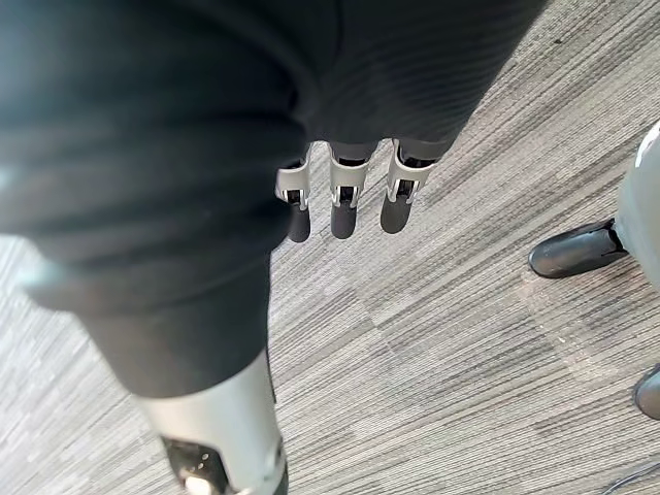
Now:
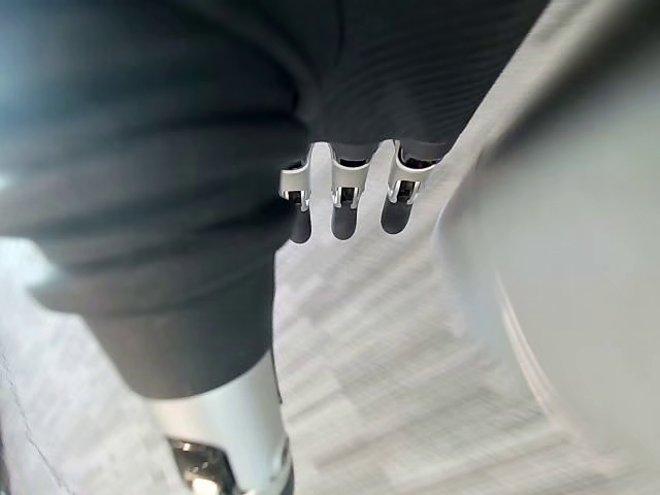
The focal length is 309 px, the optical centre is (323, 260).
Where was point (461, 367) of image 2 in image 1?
[370, 461]
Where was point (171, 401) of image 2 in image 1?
on the gripper
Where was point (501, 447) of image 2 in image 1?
out of view
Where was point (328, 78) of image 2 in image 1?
on the gripper
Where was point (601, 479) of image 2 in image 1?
out of view
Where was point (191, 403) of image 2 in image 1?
on the gripper
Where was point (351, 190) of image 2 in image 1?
on the gripper
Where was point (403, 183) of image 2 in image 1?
on the gripper
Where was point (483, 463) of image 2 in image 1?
out of view
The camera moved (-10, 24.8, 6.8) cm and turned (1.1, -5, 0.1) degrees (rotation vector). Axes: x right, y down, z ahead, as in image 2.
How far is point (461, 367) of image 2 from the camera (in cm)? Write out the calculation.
Same point in image 1: (370, 461)
Lens distortion: small
With the camera's turn undone = (370, 461) rotated by (-1.1, 5, -0.1) degrees = (399, 473)
Parallax in y = 473 - 367 = 106 px
Pixels from centre = 473 - 260 = 213 px
Depth = (focal length × move down - pixels from centre × move ahead) / parallax = (309 × 24.8 - 213 × 6.8) / 106 = (7663.2 - 1448.4) / 106 = 6214.8 / 106 = 58.6 cm
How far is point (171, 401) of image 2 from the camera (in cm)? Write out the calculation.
Same point in image 1: it moves with the camera, so can't triangulate
Depth ≈ 6.0 cm
